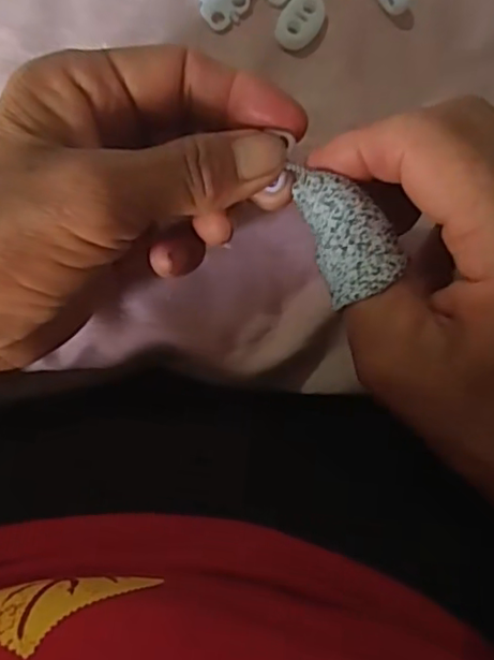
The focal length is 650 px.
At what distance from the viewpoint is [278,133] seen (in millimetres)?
202

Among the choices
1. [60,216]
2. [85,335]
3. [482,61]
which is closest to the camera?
[60,216]

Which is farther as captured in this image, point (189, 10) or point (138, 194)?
point (189, 10)

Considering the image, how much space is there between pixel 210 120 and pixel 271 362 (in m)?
0.09

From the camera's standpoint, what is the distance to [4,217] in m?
0.17

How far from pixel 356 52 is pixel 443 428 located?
155 millimetres

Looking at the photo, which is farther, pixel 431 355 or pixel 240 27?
pixel 240 27

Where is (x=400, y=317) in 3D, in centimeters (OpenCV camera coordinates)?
(4.4, -0.4, 19.0)

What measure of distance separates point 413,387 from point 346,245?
0.149 feet

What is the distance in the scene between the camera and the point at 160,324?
9.54 inches

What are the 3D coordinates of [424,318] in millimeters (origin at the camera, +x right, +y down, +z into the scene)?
(51, -3, 190)

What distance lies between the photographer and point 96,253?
0.18 m

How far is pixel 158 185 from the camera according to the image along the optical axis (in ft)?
0.60

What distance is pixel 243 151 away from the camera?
0.646ft

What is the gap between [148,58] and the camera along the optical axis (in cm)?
19.8

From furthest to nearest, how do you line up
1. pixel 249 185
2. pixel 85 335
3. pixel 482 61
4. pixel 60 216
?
pixel 482 61 > pixel 85 335 > pixel 249 185 > pixel 60 216

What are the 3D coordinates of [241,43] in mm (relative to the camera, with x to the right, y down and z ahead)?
(-2, -110, 257)

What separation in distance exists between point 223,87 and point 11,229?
0.08m

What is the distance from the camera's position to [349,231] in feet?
0.63

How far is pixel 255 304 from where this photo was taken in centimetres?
25.2

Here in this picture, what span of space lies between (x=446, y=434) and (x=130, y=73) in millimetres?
142

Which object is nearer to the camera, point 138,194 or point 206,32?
point 138,194

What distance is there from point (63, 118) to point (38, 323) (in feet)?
0.20
